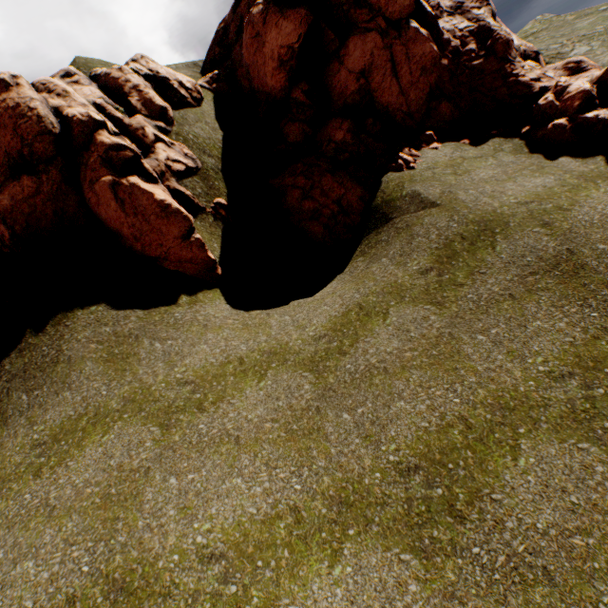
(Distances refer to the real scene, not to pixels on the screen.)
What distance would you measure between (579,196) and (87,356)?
12.1m

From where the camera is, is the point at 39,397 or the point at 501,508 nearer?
the point at 501,508

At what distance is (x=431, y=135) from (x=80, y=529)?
1376 centimetres

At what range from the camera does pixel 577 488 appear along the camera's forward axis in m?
4.10

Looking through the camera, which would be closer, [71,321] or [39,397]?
[39,397]

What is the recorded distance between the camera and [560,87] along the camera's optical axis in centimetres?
913

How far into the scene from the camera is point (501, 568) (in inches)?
150

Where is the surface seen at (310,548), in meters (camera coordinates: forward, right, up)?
(4.25, 0.09, -3.42)

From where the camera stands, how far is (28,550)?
455 centimetres

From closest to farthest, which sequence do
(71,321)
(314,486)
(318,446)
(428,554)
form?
(428,554) < (314,486) < (318,446) < (71,321)

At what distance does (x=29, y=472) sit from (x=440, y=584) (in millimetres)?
7031

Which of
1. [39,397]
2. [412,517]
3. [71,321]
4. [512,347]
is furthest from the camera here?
[71,321]

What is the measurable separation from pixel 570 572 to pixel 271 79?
563 inches

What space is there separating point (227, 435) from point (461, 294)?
556cm

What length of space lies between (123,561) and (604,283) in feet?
30.1

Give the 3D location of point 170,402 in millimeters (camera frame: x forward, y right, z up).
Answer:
(6207, -2725, -2008)

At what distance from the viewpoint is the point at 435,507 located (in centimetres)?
435

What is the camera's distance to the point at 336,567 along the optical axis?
4082 mm

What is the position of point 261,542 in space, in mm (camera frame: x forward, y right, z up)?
(4320, -601, -3395)

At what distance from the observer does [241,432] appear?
18.2ft

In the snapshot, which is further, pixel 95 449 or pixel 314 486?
pixel 95 449

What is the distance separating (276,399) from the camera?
6008mm

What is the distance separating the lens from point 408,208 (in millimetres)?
8766
